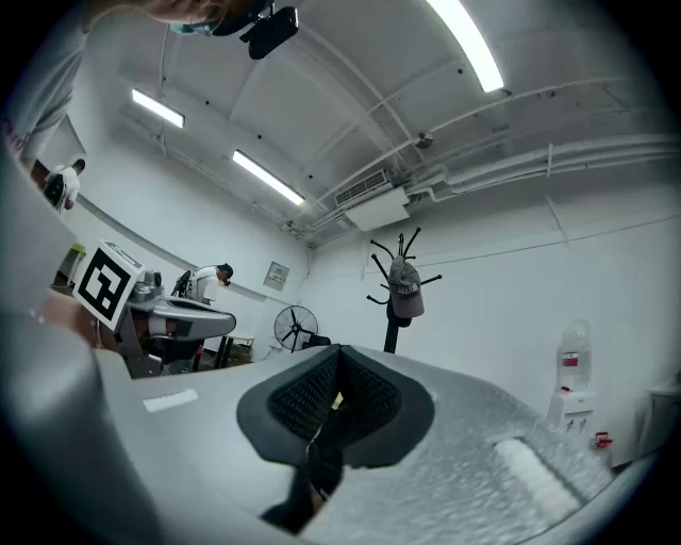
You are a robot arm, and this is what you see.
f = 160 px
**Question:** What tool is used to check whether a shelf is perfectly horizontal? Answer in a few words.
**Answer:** A spirit level

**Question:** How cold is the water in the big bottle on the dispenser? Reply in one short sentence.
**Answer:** I can't tell the water's temperature from a photo.

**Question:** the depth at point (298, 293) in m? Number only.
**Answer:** 3.72

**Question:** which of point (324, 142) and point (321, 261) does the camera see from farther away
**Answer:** point (321, 261)

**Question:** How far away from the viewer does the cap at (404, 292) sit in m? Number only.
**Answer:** 0.57

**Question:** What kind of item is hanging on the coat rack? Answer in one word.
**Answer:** Cap

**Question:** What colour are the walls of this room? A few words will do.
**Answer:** White

